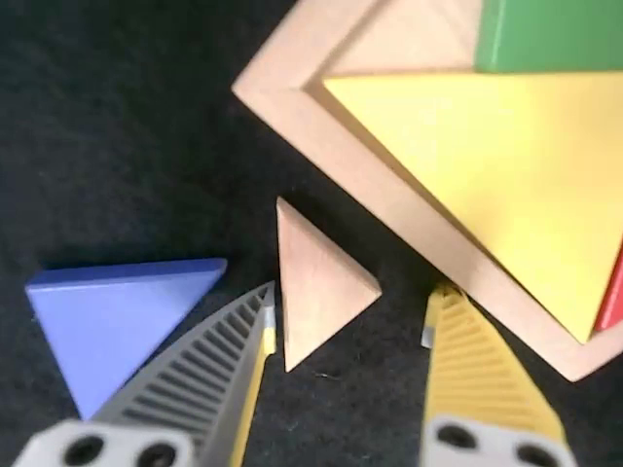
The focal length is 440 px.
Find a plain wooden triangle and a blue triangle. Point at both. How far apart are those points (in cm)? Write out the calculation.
Plain wooden triangle: at (317, 287), depth ≈ 10.4 cm
Blue triangle: at (112, 315), depth ≈ 10.6 cm
Difference across the image ≈ 4.9 cm
Depth difference = 10.6 - 10.4 = 0.2 cm
Distance = √(difference across the image² + depth difference²) = √(4.9² + 0.2²) = 4.9 cm
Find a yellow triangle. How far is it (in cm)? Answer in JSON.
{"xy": [495, 165], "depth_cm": 9.7}
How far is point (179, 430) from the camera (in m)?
0.077
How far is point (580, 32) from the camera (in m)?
0.084
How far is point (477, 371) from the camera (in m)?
0.090
